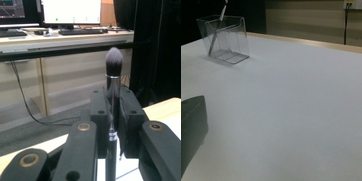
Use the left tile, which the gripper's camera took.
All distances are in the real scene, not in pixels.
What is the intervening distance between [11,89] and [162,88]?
4.261 feet

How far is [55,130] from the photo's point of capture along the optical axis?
1.458 meters

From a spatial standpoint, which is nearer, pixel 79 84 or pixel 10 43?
pixel 10 43

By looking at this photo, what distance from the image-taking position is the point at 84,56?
1.599 metres

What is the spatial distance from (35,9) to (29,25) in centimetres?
16.0

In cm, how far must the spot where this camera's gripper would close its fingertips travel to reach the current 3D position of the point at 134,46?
128.9

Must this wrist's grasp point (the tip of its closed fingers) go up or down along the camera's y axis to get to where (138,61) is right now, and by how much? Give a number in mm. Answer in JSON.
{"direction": "up", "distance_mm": 262}

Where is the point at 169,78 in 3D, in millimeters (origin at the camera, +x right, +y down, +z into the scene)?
(681, -100, 1378)

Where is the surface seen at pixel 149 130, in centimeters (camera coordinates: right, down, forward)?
(2.5, 1.7, 6.8)

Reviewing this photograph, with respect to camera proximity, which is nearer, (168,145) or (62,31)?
(168,145)

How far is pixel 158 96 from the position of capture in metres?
1.555

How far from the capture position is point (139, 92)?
5.189ft

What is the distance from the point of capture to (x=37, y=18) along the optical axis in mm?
1546

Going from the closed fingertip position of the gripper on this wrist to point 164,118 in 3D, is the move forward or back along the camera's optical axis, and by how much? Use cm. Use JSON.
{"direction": "forward", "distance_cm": 44.2}

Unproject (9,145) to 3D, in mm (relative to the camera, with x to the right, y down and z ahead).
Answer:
(-634, 434, 1293)

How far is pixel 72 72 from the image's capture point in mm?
1591

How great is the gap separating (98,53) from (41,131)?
92.5cm

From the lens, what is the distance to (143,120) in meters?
0.077

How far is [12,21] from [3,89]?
2.053ft

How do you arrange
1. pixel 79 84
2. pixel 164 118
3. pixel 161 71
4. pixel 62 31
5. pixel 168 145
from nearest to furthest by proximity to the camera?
pixel 168 145 < pixel 164 118 < pixel 161 71 < pixel 62 31 < pixel 79 84

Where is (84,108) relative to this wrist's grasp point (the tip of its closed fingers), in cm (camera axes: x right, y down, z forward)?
(-8.1, 18.4, 167.0)

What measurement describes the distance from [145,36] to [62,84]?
2.813ft

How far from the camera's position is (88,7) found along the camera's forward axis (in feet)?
5.460

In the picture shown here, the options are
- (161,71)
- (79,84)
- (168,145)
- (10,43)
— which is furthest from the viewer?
(79,84)

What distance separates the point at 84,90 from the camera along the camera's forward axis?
2.105 m

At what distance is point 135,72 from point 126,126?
4.762 feet

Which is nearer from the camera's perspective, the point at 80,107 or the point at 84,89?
the point at 80,107
